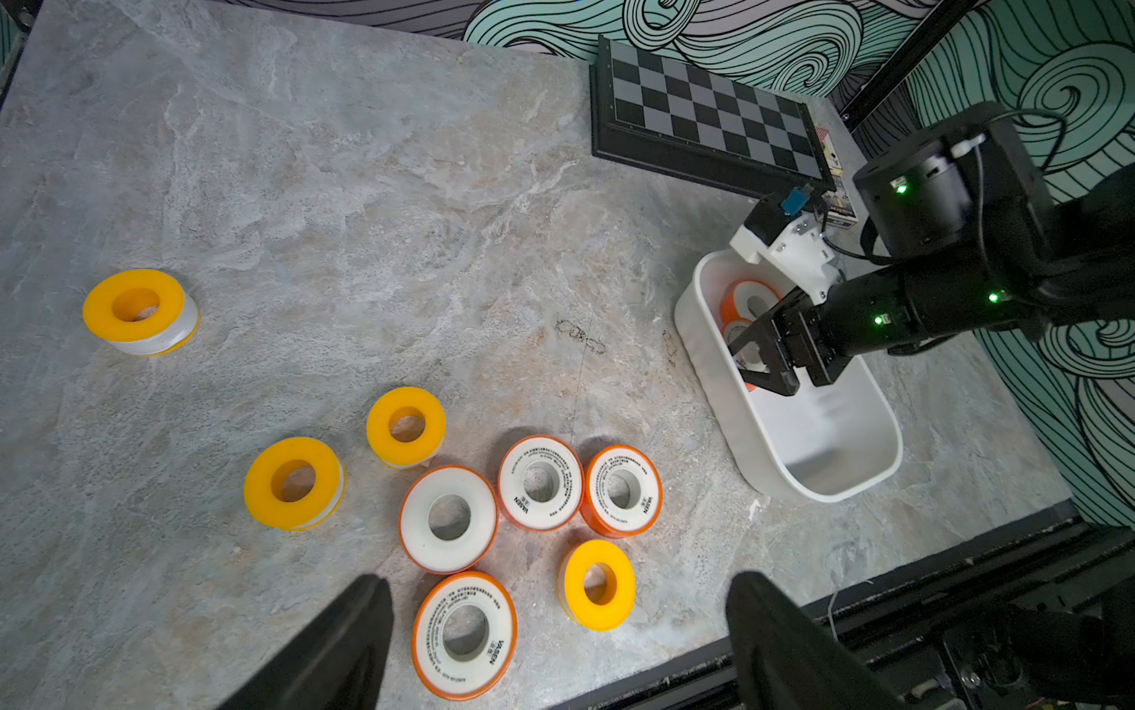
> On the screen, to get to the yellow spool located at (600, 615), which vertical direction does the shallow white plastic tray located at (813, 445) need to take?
Down.
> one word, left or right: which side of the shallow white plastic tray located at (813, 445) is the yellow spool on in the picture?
Left.
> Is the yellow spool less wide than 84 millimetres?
Yes.
